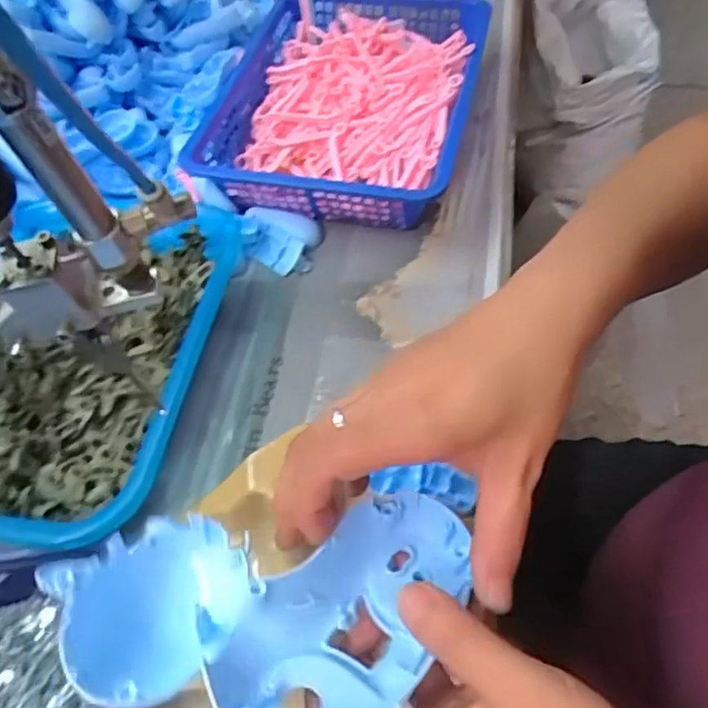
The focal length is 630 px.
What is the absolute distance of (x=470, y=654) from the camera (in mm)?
221

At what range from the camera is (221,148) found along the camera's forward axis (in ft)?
1.798

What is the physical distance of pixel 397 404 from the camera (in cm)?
24.9

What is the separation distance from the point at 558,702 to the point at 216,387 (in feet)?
0.987

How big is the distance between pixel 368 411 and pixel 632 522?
273 mm

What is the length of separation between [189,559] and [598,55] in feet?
4.370

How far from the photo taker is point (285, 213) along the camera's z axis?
0.521 metres

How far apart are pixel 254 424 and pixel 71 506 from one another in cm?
11.9

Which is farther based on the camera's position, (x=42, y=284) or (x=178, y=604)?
(x=178, y=604)

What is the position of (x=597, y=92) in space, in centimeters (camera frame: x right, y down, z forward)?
(42.8, -45.8, 108.5)

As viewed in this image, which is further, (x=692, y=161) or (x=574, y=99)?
(x=574, y=99)

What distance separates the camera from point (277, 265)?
1.667 ft

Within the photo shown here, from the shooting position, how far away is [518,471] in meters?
0.250

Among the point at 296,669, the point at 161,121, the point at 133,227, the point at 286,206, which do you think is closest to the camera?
the point at 133,227

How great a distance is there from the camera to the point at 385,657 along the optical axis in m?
0.253

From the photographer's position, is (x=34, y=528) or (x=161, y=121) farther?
(x=161, y=121)

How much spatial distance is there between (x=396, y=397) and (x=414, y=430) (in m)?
0.018

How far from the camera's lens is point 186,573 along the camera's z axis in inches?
10.48

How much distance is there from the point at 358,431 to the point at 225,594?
91 millimetres

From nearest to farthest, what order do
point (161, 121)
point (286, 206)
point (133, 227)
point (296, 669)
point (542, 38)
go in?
point (133, 227)
point (296, 669)
point (286, 206)
point (161, 121)
point (542, 38)

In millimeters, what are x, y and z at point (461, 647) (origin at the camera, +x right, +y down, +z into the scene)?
(39, 106, 223)

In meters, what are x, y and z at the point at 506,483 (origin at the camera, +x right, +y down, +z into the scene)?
(0.062, 0.052, 0.251)

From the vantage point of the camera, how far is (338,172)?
55.4 cm
